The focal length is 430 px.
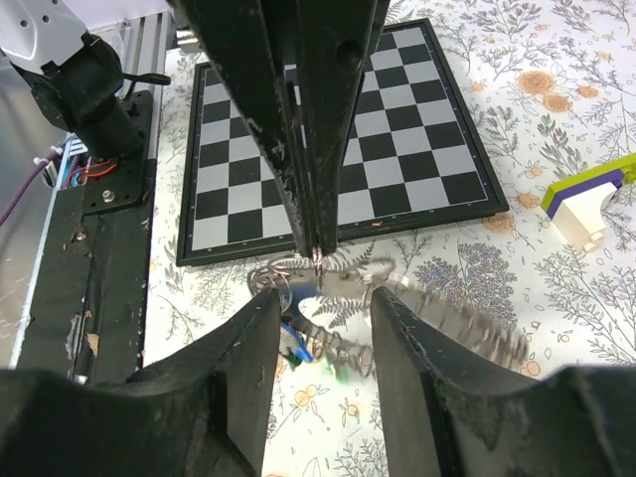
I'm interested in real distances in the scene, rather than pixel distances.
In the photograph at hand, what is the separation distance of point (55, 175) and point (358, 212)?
1.285ft

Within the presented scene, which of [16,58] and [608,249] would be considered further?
[16,58]

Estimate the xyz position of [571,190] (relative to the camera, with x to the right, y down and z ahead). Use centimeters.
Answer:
(22.5, -4.3, 37.4)

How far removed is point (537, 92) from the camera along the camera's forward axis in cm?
48.6

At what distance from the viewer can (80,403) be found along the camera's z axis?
37 millimetres

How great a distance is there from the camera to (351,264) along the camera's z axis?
1.334 feet

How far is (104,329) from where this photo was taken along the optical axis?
41.1cm

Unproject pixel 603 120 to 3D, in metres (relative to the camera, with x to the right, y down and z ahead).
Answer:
(0.305, -0.126, 0.449)

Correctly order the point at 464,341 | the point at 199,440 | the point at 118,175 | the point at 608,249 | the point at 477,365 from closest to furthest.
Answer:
the point at 199,440, the point at 477,365, the point at 464,341, the point at 608,249, the point at 118,175

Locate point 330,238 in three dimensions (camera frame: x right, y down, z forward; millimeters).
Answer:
(5, 0, 162)

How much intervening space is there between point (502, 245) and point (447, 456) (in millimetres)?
366

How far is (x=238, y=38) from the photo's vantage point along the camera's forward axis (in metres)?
0.110

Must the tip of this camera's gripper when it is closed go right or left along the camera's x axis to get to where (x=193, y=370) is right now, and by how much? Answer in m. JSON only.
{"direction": "left", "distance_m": 0.025}

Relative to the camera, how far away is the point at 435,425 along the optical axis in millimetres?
61

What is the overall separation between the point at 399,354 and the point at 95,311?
41.1 cm

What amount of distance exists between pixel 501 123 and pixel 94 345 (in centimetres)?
47.5

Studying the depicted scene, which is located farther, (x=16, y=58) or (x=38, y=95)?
(x=38, y=95)

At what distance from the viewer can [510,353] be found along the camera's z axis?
339 mm

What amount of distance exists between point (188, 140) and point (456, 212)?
1.028ft

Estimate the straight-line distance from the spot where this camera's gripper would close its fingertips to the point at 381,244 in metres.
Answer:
0.270

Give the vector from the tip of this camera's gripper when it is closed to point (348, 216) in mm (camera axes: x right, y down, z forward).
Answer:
(27, -41, 262)

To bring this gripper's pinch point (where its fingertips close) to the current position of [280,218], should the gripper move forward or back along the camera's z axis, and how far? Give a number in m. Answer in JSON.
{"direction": "forward", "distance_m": 0.274}

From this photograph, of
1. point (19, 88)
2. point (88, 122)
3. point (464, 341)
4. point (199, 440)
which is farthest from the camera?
point (19, 88)

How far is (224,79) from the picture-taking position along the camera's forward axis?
0.391ft

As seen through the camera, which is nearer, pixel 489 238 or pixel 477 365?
pixel 477 365

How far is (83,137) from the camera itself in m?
0.491

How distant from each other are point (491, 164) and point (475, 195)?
4.1 cm
